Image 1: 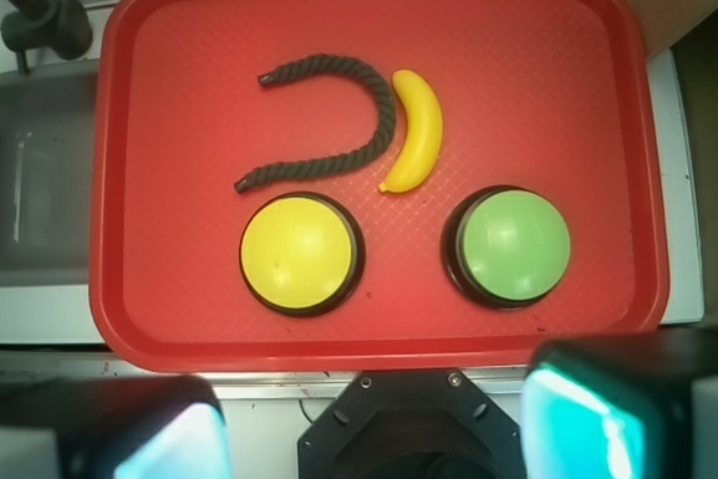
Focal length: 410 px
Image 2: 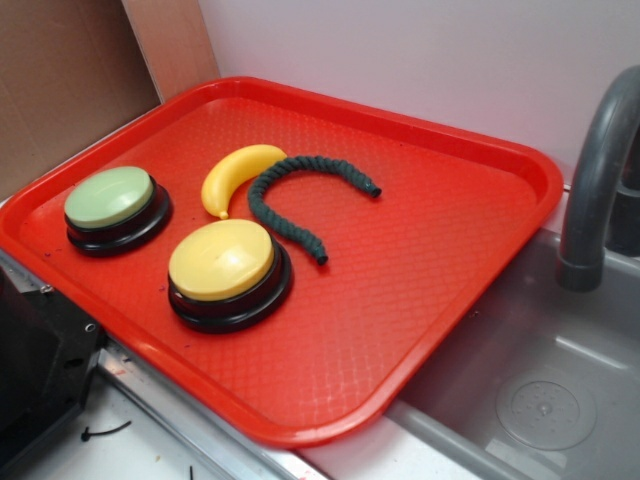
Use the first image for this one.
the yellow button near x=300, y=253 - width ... 7.1 centimetres
